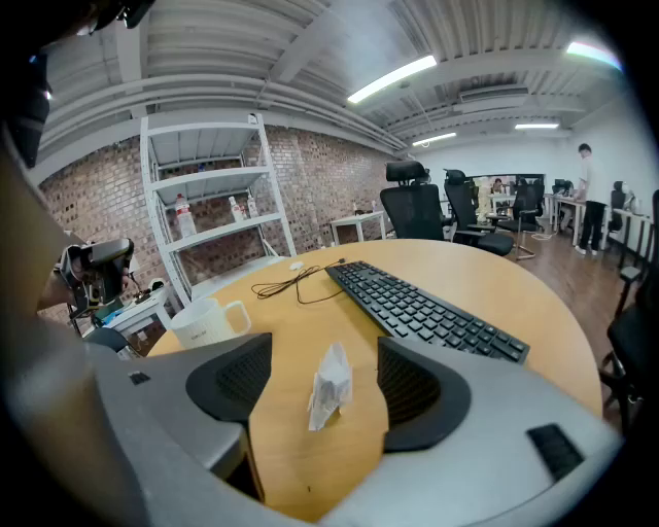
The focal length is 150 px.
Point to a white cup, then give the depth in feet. (206,321), 0.6 feet
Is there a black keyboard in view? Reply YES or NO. YES
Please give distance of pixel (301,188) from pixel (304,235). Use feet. 2.2
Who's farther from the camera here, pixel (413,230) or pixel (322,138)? pixel (322,138)
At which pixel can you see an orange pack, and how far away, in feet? not in the image
